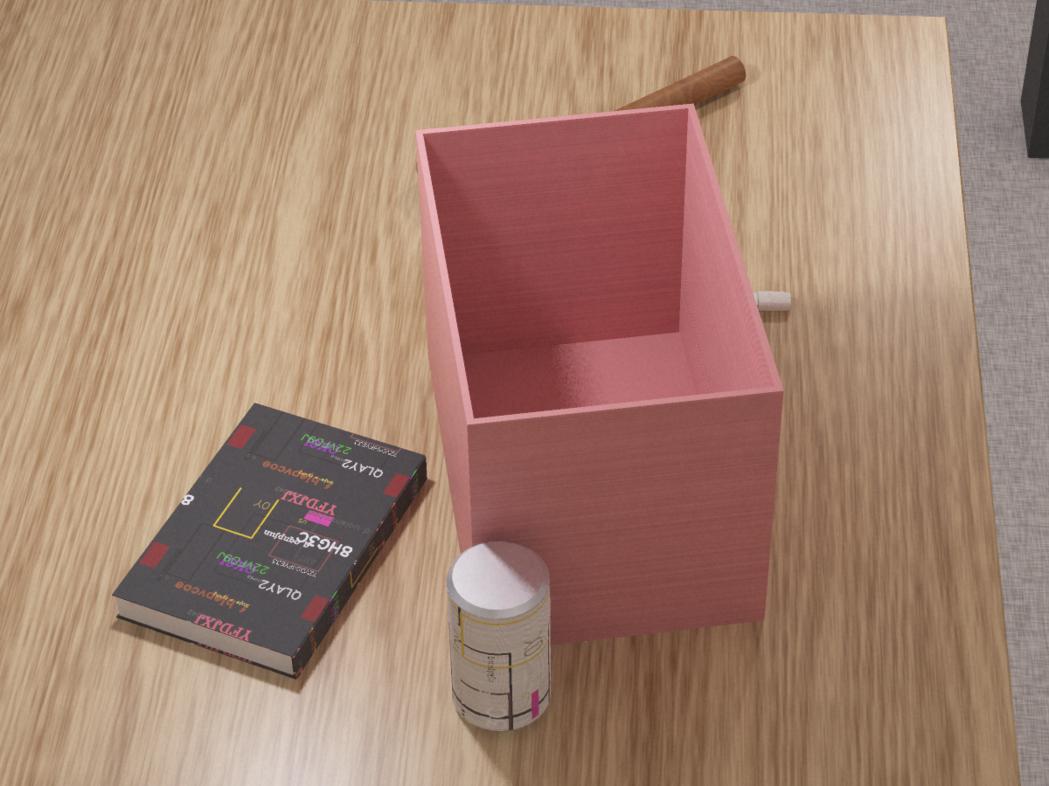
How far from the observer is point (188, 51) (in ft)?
7.103

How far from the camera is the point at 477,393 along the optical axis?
183.9cm

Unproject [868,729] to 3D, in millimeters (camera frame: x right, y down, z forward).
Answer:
(227, 223, 1608)

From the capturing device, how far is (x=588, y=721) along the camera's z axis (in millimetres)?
1615

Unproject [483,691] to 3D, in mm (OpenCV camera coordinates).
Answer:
(-26, 194, 1579)

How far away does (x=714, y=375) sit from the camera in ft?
5.724

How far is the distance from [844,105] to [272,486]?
0.657m

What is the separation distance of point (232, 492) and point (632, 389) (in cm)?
31.6

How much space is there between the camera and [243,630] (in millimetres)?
1645

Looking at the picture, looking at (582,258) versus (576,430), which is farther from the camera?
(582,258)

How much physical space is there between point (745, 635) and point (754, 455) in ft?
0.541

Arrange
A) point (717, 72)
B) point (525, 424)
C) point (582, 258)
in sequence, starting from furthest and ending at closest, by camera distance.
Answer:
1. point (717, 72)
2. point (582, 258)
3. point (525, 424)

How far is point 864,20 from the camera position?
7.169 feet

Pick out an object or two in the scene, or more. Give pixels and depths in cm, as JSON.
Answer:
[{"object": "book", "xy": [272, 540], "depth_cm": 170.5}]

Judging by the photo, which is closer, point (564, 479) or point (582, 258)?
point (564, 479)

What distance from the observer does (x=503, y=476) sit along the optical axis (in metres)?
1.542

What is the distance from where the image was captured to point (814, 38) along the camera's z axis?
2.166m

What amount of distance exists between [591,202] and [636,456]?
298 mm
